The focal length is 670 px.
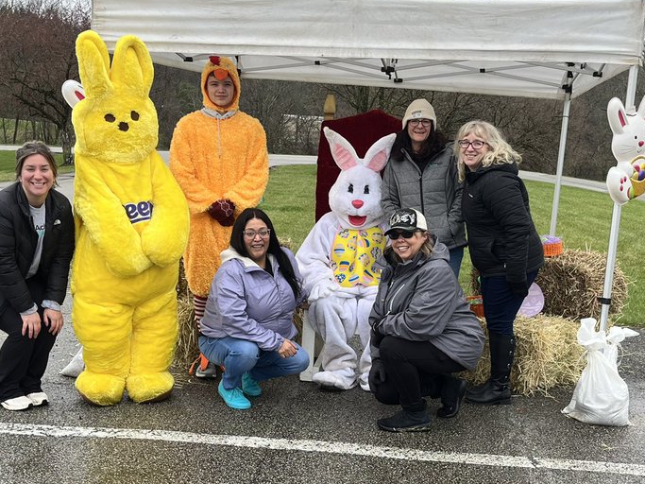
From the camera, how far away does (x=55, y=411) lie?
153 inches

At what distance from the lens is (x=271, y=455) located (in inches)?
135

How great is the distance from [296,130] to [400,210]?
22.5m

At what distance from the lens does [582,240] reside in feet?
40.1

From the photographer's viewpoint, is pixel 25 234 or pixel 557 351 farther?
pixel 557 351

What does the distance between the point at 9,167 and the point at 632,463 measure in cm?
2630

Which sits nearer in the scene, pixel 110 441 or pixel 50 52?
pixel 110 441

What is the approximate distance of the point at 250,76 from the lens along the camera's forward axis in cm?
638

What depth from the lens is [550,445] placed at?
364cm

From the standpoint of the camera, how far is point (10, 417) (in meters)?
3.78

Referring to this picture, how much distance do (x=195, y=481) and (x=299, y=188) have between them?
51.2 feet

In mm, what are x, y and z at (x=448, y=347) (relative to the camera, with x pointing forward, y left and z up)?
(3688, -704, -589)

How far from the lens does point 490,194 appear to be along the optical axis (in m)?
3.93

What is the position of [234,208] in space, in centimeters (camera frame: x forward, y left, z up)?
(458, 59, 22)

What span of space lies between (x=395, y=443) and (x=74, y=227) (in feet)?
7.17

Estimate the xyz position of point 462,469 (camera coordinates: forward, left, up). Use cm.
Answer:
(332, -71, -115)

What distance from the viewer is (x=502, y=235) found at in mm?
3949

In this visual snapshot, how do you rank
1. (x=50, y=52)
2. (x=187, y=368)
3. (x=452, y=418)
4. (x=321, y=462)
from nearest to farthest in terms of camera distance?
(x=321, y=462), (x=452, y=418), (x=187, y=368), (x=50, y=52)

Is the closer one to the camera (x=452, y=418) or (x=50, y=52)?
(x=452, y=418)

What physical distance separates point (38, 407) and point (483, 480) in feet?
8.35

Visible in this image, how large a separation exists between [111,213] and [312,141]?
2921cm

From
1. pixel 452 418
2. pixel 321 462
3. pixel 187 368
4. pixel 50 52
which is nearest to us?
pixel 321 462

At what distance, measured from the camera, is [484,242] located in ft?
13.2
